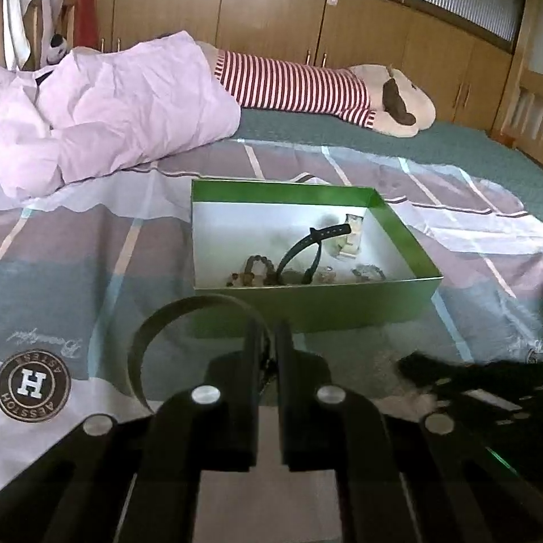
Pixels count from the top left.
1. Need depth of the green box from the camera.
49.9 centimetres
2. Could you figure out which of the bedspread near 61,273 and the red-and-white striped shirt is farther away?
the red-and-white striped shirt
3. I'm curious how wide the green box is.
30.2 centimetres
